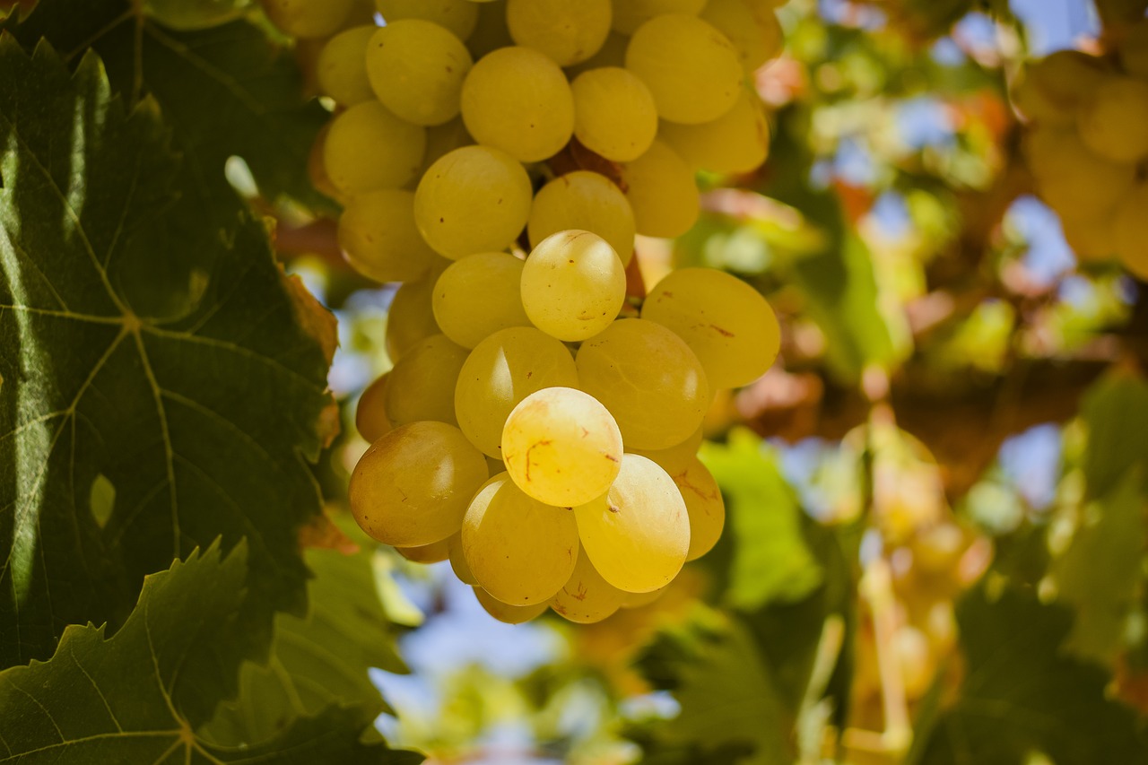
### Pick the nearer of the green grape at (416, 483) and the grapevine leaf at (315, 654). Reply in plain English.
Looks like the green grape.

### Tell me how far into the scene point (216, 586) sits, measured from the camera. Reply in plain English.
Its depth is about 24.0 cm.

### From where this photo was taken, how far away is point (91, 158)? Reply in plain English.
Depth: 24.9 cm.

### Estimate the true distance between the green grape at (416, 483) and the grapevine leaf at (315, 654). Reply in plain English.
About 10.9 cm apart.

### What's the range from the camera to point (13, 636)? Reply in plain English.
It's about 23.0 cm away.

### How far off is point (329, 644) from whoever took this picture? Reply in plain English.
31.7 cm from the camera.

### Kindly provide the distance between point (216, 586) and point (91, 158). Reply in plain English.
Estimated: 7.5 cm.

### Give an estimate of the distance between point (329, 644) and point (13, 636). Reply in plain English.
Just about 9.5 cm.

